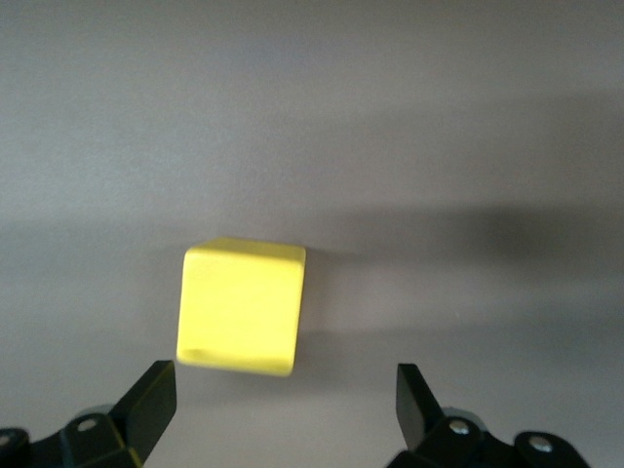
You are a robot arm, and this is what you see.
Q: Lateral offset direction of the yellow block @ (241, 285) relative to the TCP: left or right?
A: left
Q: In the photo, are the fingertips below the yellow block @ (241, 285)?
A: yes
